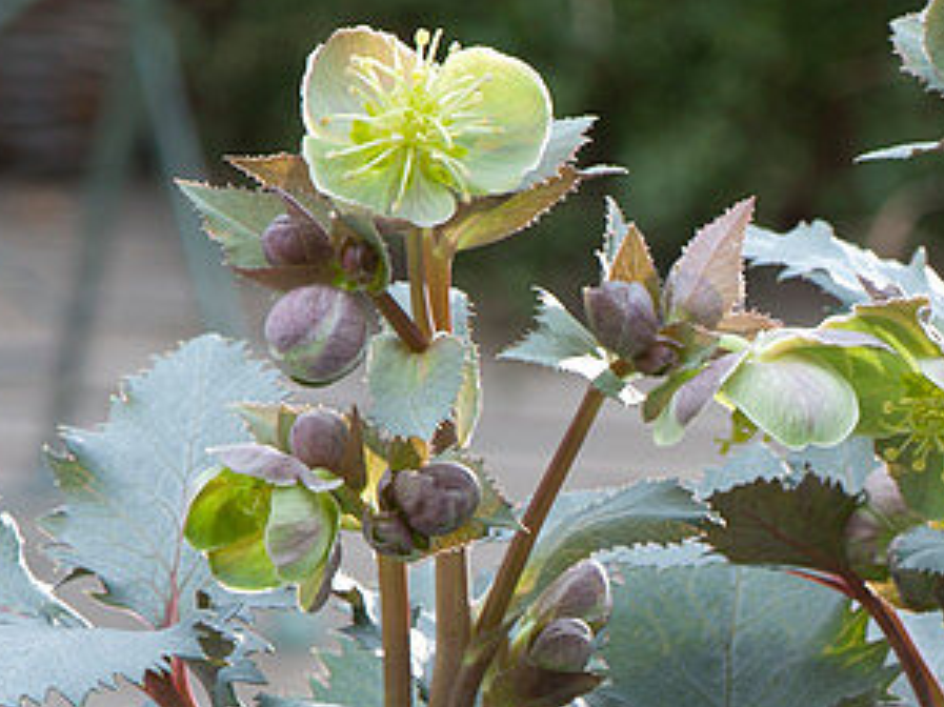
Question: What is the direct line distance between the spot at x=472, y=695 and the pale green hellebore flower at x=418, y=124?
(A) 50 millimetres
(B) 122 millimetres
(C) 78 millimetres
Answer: B

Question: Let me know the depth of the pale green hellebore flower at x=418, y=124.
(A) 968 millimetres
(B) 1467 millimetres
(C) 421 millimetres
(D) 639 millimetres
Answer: A

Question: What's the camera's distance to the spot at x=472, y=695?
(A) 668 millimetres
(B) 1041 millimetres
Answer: B

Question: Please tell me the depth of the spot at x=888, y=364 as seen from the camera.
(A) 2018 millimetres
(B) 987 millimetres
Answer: B

